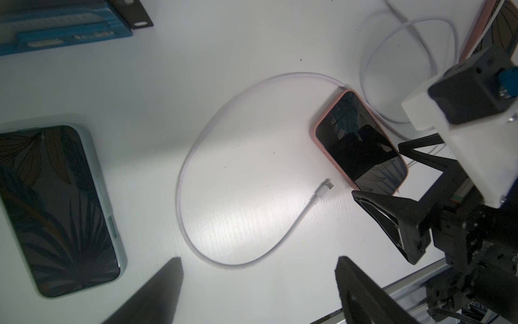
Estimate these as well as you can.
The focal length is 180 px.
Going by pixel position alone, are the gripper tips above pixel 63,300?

Yes.

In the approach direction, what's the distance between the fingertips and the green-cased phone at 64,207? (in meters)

The green-cased phone at 64,207: 0.067 meters.

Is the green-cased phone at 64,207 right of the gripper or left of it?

The green-cased phone at 64,207? left.

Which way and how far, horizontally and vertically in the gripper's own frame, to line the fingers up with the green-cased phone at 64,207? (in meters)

Move 0.177 meters to the left and 0.022 meters down.

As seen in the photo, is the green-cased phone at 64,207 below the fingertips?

No.

